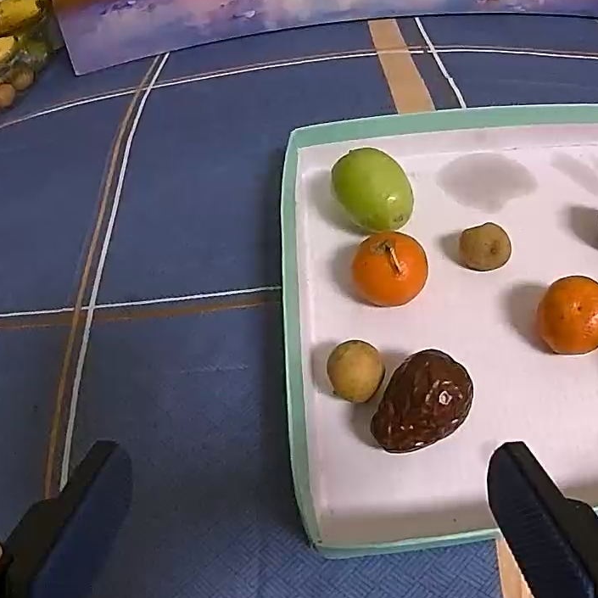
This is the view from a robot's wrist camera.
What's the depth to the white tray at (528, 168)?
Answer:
29.1 cm
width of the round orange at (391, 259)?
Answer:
3.5 cm
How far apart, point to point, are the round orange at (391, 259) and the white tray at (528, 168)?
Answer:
13.3 cm
